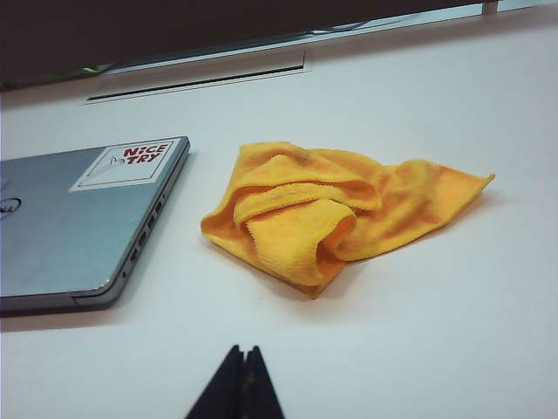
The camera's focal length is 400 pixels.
<question>the white sticker at pixel (122, 164) or the orange-yellow rag at pixel (323, 214) closer to fingers</question>
<answer>orange-yellow rag</answer>
<question>sideways offset the laptop at pixel (78, 219) vs gripper
Report lengths in cm. Positive means left.</question>
<answer>17.4</answer>
<question>What's the remaining forward stroke to the laptop at pixel (78, 219) (cm)?</question>
<answer>22.4</answer>
